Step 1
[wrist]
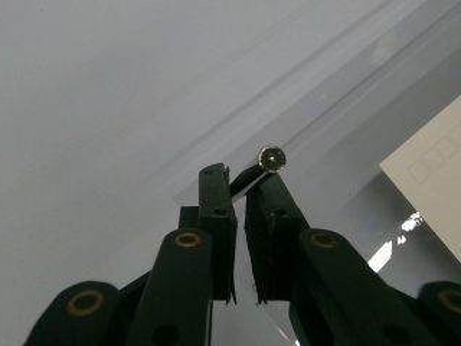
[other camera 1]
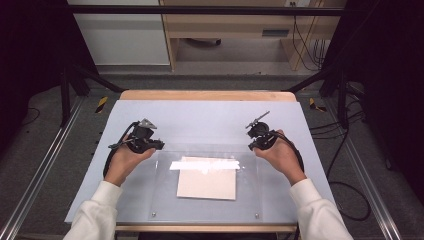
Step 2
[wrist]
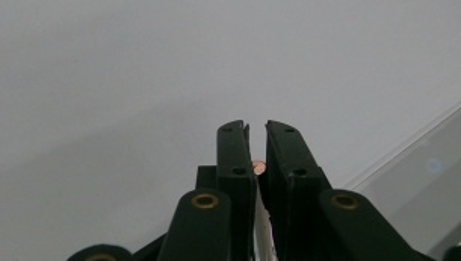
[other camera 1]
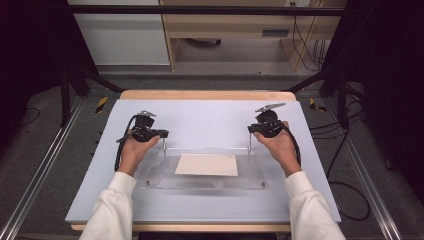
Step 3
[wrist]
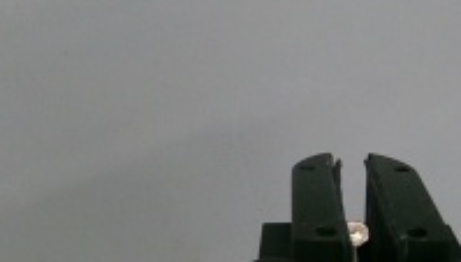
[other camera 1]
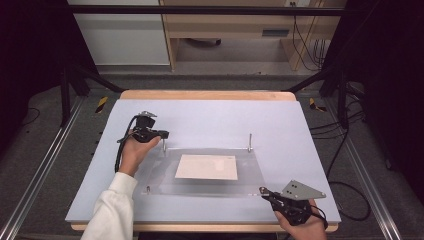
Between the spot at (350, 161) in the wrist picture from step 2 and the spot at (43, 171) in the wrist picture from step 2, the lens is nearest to the spot at (43, 171) in the wrist picture from step 2.
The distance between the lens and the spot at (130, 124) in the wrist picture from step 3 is 0.164 meters.
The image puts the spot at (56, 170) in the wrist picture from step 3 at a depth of 0.155 meters.
